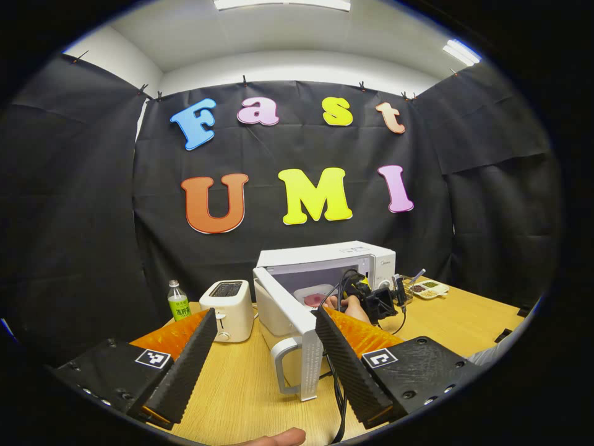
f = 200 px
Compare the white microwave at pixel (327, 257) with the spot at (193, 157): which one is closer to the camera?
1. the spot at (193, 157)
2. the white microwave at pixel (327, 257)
2. the white microwave at pixel (327, 257)
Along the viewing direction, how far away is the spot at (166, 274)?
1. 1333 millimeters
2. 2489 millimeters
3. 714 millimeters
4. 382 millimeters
3. 714 millimeters
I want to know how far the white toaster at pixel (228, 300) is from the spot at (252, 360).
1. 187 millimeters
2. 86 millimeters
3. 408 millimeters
1. 187 millimeters
